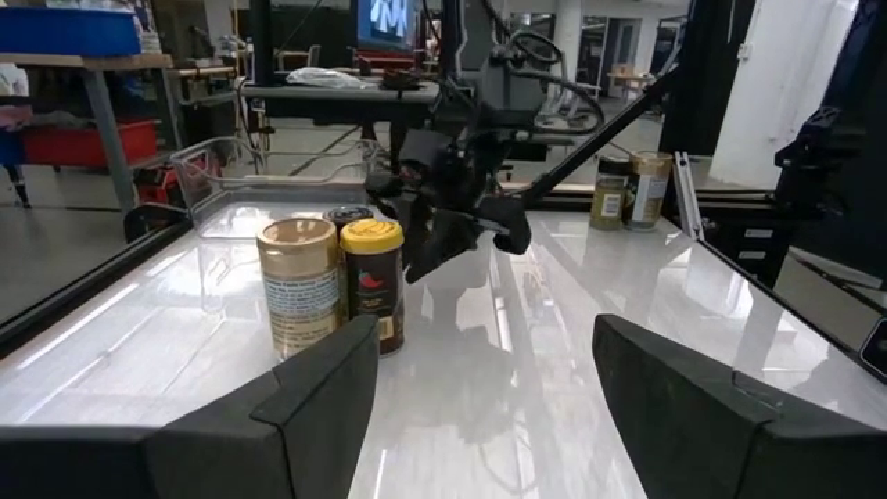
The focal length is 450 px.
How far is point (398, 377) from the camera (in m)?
0.360
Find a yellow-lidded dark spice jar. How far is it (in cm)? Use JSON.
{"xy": [370, 236], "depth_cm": 34.1}
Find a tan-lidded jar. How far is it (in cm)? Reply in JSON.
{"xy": [297, 241], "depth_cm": 31.4}
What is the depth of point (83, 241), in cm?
260.4
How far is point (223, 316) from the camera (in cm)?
43.3
